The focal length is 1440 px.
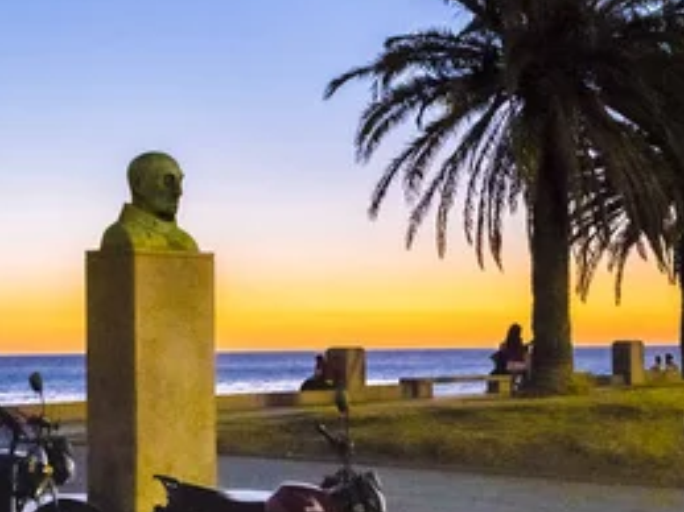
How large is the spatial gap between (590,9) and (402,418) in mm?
7679

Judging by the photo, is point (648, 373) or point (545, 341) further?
point (648, 373)

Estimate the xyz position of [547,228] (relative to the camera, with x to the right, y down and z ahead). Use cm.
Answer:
(336, -45, 2330)

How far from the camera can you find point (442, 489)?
571 inches

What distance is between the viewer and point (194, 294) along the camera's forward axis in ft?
36.4

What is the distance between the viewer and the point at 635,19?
23.2 meters

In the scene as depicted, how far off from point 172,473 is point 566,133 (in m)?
12.6

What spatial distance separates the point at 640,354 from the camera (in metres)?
34.3

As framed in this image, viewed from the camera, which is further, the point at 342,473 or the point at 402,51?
the point at 402,51

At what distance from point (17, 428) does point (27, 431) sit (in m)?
0.17

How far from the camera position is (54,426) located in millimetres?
8301

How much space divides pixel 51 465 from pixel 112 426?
260 centimetres

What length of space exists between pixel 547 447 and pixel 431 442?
1.53 metres

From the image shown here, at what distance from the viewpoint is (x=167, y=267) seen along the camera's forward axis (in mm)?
10939

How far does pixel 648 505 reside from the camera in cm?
1345

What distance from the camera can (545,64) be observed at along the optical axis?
2282 cm

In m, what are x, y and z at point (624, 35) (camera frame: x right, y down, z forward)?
(4.58, -3.58, 23.11)

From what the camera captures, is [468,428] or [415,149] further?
[415,149]

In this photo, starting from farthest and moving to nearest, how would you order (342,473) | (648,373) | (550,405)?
(648,373) → (550,405) → (342,473)

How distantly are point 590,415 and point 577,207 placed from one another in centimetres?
813

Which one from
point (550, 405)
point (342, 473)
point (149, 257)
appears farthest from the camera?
point (550, 405)

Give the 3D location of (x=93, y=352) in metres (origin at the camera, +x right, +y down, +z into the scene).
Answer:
(-1.88, 0.73, 11.00)

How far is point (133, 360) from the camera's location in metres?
10.6
